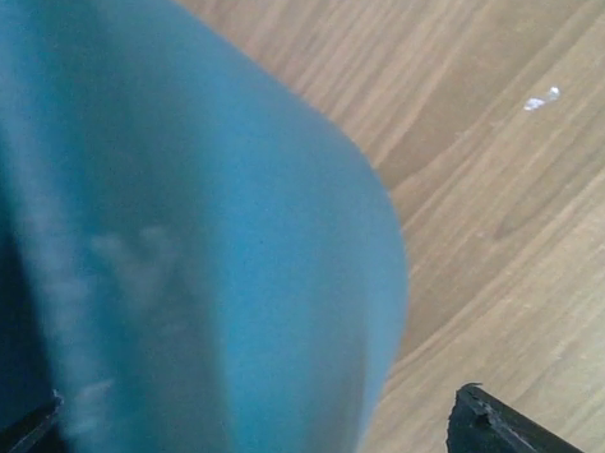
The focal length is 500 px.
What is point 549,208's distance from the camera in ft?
0.92

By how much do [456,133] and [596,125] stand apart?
0.227ft

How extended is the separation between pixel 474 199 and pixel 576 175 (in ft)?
0.17

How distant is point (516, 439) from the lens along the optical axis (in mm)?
72

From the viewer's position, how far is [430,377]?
302mm

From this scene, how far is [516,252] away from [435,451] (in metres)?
0.13

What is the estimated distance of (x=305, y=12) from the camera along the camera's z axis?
316 mm

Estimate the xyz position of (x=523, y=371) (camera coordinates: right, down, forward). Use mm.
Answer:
(124, 82, 287)

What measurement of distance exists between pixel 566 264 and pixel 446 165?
8.3cm

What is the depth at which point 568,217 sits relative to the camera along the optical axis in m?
0.28

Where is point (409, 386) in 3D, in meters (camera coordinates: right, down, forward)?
(0.064, 0.097, 0.306)

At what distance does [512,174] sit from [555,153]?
0.02m

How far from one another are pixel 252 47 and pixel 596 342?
10.47 inches

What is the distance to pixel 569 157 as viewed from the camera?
0.907ft

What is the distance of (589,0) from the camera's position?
27.2cm

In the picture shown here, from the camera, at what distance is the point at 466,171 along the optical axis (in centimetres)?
29.2

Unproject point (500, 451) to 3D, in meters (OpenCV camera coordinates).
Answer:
(0.030, 0.034, 0.076)

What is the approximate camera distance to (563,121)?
0.908 ft
